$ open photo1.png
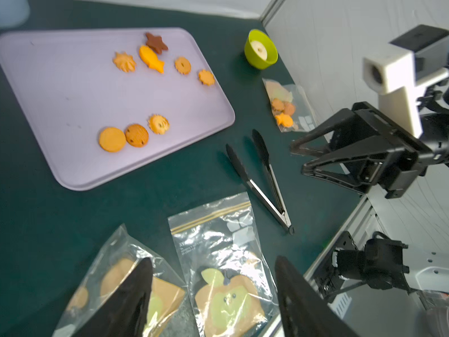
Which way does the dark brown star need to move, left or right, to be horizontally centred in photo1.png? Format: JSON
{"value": "right"}

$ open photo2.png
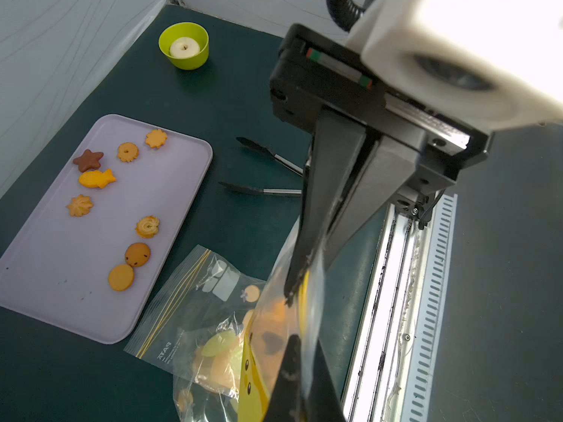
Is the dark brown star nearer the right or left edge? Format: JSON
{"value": "left"}

